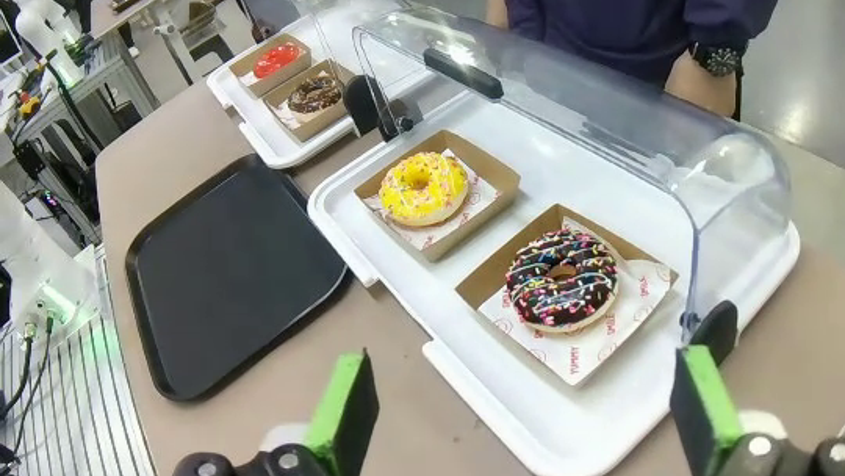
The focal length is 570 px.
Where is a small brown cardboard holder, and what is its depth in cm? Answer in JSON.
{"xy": [503, 179], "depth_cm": 56.7}
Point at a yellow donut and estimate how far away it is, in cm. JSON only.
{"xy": [423, 191], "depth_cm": 56.6}
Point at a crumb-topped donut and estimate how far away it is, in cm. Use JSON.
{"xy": [560, 277], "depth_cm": 45.8}
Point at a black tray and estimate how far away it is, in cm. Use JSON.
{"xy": [230, 270], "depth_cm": 62.0}
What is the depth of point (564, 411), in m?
0.406
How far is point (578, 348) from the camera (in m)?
0.423
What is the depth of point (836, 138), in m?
1.537
